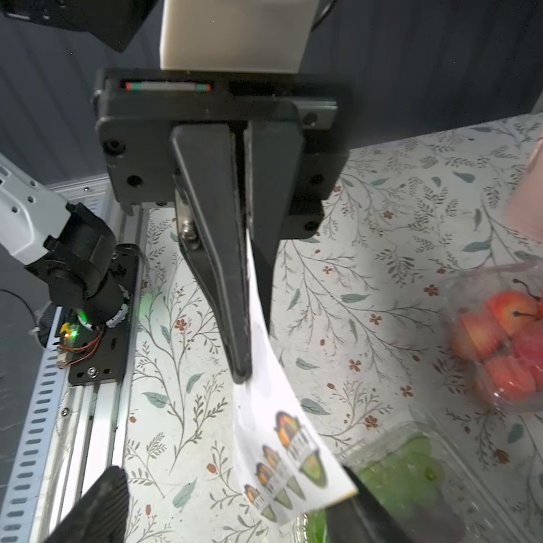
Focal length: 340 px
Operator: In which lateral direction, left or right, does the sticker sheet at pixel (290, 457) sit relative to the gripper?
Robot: Right.
